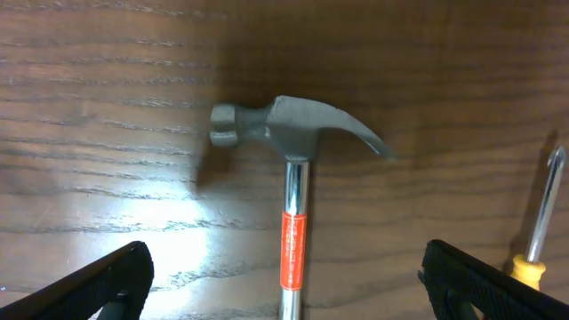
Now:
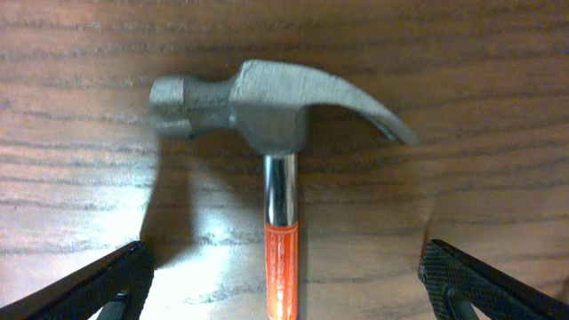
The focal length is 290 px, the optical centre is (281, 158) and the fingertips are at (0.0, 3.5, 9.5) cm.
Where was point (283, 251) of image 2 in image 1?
[295, 233]
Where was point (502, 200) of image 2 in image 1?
[458, 202]
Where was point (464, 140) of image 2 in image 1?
[429, 157]
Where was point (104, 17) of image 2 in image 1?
[174, 57]
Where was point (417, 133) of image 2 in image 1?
[395, 151]
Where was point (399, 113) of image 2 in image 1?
[383, 136]
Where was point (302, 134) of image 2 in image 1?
[315, 148]
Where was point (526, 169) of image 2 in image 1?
[474, 179]
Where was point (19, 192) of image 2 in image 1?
[92, 183]
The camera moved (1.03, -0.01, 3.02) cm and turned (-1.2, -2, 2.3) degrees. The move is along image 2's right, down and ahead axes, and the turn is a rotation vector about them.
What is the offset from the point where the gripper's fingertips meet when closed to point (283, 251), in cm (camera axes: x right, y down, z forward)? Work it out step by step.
Same point in image 1: (295, 233)
Lens distortion: small
With the camera's turn undone = (295, 233) rotated by (1.2, 2, -2.3) degrees = (308, 226)
Shift in x = 308 - 283 = 25 px
Pixels from centre = 308 - 281 = 27 px
Depth = (focal length * move right - pixels from centre * move ahead) / shift = (290 * 1.03 - 27 * 3.02) / 25 = (298.7 - 81.54) / 25 = 217.16 / 25 = 8.7 cm
Right of the camera = (x - centre x) * depth / focal length = (283 - 281) * 8.7 / 290 = 0.1 cm
Down from the camera = (y - centre y) * depth / focal length = (251 - 158) * 8.7 / 290 = 2.8 cm
Offset = (right, down, depth) - fingertips = (0.1, 2.8, 8.7) - (0.0, 3.5, 9.5) = (0.1, -0.7, -0.8) cm
Would the fingertips close on that exact spot? yes
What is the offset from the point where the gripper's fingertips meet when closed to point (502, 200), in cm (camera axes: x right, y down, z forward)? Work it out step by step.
Same point in image 1: (458, 202)
Lens distortion: small
With the camera's turn undone = (458, 202) rotated by (1.2, 2, -2.3) degrees = (473, 189)
Shift in x = 473 - 502 = -29 px
Pixels from centre = 473 - 281 = 192 px
Depth = (focal length * move right - pixels from centre * move ahead) / shift = (290 * 1.03 - 192 * 3.02) / (-29) = (298.7 - 579.84) / (-29) = -281.14 / (-29) = 9.7 cm
Right of the camera = (x - centre x) * depth / focal length = (502 - 281) * 9.7 / 290 = 7.4 cm
Down from the camera = (y - centre y) * depth / focal length = (200 - 158) * 9.7 / 290 = 1.4 cm
Offset = (right, down, depth) - fingertips = (7.4, 1.4, 9.7) - (0.0, 3.5, 9.5) = (7.4, -2.1, 0.2) cm
Would the fingertips close on that exact spot? no
